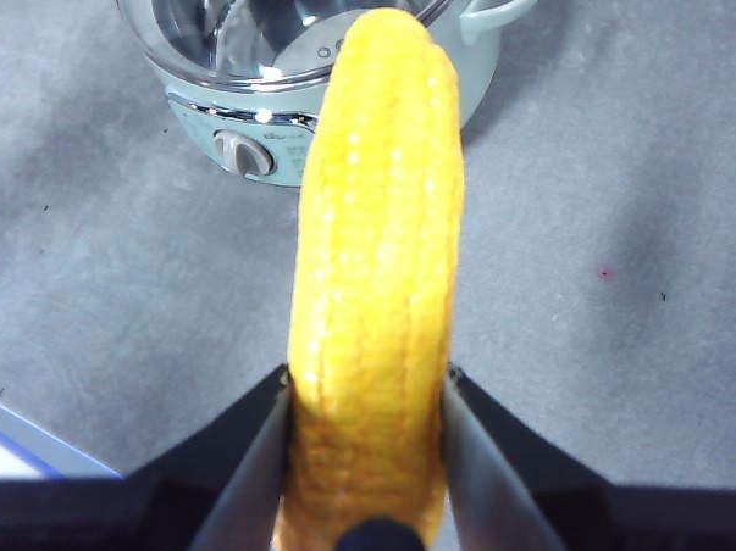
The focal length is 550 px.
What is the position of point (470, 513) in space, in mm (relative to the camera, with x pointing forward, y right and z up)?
(103, 19, -45)

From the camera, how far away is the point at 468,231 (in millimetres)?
393

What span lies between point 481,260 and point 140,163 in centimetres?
30.0

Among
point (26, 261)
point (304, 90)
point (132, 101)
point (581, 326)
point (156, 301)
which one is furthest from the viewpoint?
point (132, 101)

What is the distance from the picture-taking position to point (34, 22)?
22.30 inches

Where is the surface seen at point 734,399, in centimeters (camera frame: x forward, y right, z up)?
(32.1, 21.4, -7.3)

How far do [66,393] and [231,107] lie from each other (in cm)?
24.9

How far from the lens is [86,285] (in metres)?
0.440

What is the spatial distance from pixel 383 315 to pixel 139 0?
1.118 feet

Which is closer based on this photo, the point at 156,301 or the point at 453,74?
the point at 453,74

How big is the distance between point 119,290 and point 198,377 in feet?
0.336

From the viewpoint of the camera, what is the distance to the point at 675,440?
0.320 meters

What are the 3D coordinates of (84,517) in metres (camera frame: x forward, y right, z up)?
(0.072, -0.036, -0.031)

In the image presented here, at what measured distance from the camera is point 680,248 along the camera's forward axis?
35.8 cm

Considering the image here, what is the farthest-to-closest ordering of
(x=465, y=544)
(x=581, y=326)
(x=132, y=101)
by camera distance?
(x=132, y=101)
(x=581, y=326)
(x=465, y=544)

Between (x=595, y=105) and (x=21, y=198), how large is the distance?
48.0 centimetres

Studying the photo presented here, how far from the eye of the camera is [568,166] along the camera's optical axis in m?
0.394

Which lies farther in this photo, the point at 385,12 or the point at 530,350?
the point at 530,350

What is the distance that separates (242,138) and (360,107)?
24.3 cm

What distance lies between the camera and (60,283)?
0.445 m

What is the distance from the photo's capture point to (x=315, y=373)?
0.113 meters

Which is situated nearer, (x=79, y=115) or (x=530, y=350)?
(x=530, y=350)

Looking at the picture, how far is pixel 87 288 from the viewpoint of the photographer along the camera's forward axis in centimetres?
43.9
